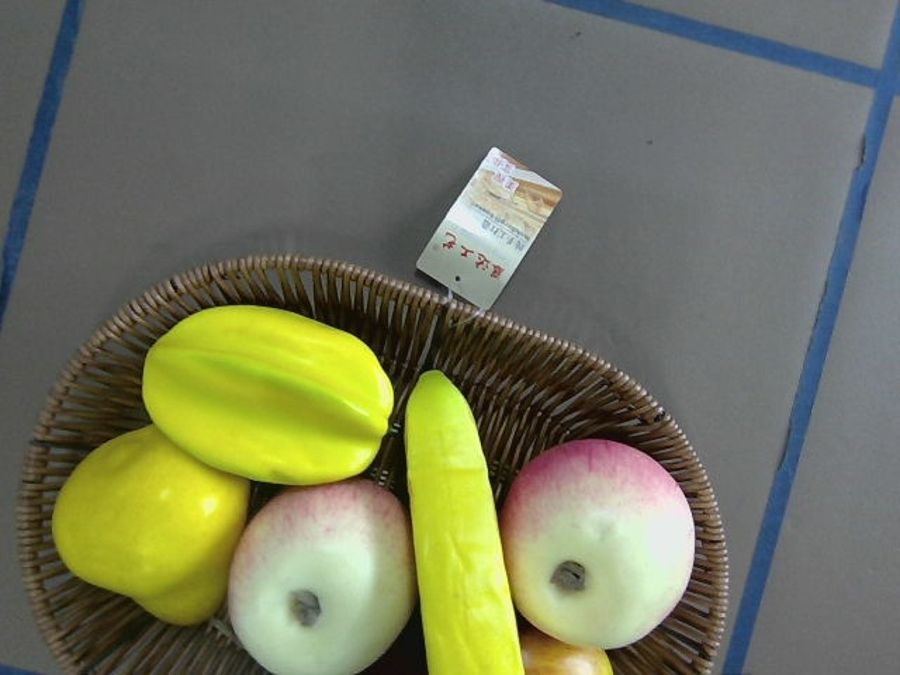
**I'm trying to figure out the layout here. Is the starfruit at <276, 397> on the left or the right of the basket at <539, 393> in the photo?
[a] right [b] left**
[b] left

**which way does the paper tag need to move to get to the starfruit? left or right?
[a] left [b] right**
[a] left

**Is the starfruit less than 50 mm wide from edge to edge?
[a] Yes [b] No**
[b] No

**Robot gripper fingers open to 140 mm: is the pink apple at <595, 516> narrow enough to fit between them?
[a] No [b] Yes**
[b] Yes

